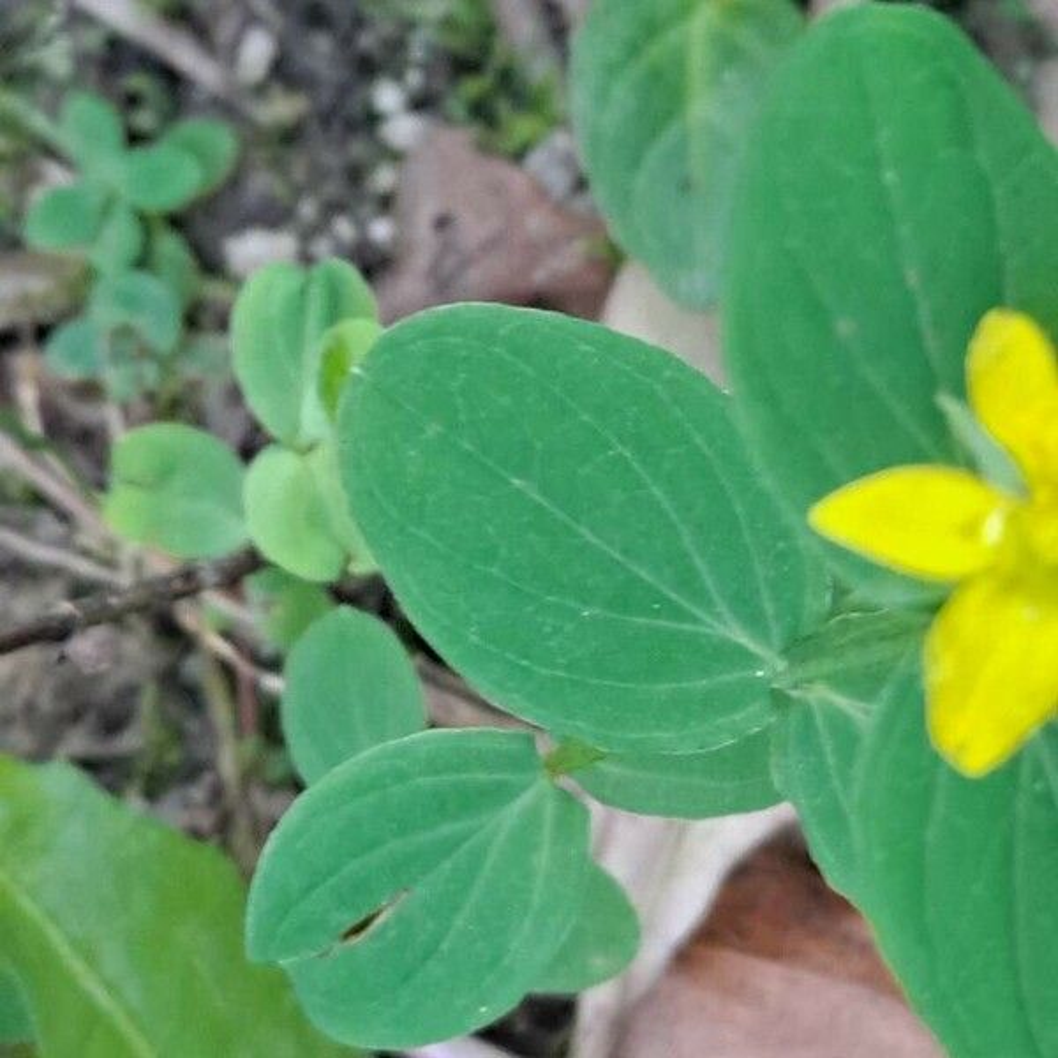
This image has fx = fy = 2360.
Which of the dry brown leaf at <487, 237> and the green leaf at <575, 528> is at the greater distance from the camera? the dry brown leaf
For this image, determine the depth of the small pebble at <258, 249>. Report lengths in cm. about 16.6 centimeters
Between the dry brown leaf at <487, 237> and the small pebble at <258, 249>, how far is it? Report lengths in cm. about 1.6 centimeters
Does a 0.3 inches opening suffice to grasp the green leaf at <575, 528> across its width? no
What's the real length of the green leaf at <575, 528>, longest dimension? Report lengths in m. about 0.025 meters
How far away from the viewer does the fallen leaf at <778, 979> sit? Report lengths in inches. about 5.8 inches
